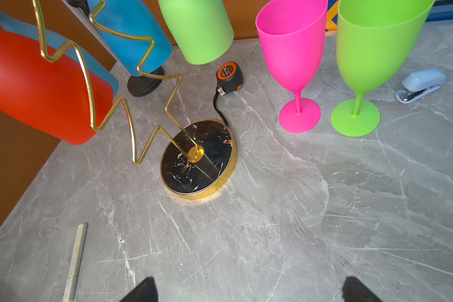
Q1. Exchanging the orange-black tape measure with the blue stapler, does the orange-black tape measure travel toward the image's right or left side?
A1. Right.

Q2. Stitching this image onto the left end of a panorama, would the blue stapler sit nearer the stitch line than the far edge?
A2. Yes.

